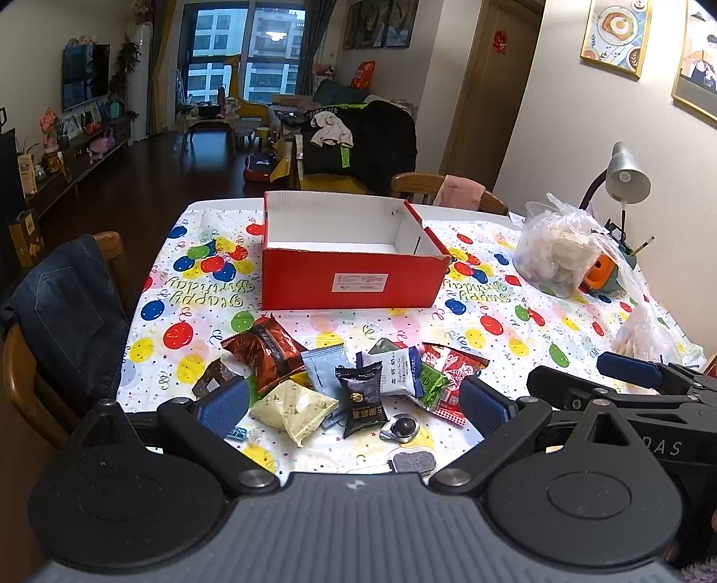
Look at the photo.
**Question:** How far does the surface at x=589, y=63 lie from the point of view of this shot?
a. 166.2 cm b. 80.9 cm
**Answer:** b.

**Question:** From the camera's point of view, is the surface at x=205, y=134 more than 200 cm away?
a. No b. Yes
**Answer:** b.

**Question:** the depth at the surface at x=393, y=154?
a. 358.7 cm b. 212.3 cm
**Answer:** b.

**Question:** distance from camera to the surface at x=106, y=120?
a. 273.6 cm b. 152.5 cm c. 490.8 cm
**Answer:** a.

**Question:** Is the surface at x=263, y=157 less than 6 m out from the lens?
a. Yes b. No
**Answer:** a.

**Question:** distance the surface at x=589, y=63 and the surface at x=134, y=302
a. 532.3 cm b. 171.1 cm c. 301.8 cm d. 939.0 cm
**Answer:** b.

